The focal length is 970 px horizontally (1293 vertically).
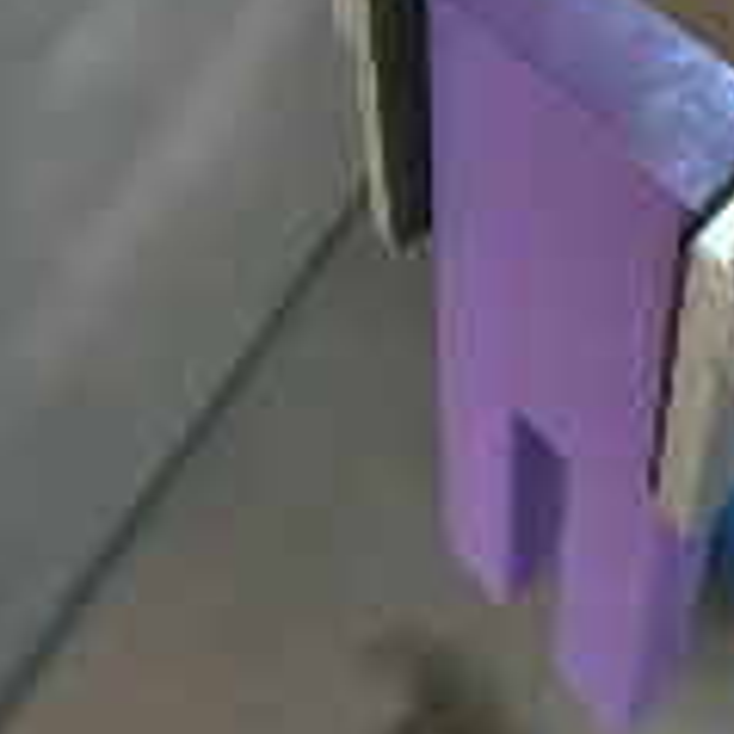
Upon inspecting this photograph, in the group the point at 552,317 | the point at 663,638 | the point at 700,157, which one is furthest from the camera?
the point at 663,638

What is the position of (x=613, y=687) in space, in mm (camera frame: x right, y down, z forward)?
(47, 46, 176)

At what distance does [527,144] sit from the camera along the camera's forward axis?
135mm

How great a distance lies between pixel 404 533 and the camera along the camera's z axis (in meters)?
0.440

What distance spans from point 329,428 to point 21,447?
141mm

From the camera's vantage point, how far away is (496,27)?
13.6 cm

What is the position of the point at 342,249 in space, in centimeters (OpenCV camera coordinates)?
(-1.0, -4.2, 48.7)

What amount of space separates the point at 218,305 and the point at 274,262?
30 mm

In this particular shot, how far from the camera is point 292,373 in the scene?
480 millimetres

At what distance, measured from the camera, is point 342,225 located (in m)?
0.490

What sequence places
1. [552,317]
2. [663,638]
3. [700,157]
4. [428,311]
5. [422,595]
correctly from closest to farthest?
[700,157] → [552,317] → [663,638] → [422,595] → [428,311]

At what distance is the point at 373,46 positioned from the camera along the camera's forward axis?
14.5 centimetres

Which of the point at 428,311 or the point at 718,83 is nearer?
the point at 718,83

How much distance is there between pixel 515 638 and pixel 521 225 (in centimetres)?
28.9

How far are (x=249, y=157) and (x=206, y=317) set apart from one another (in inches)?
2.37

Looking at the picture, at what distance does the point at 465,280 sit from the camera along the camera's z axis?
162 mm

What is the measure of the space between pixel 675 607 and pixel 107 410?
0.357 metres

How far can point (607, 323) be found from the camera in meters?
0.135

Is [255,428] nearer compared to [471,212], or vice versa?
[471,212]

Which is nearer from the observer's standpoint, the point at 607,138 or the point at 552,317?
the point at 607,138

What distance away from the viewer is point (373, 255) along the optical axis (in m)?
0.480

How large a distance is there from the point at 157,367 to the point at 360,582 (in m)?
0.125

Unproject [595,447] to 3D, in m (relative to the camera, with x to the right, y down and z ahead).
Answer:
(0.036, 0.009, 0.149)
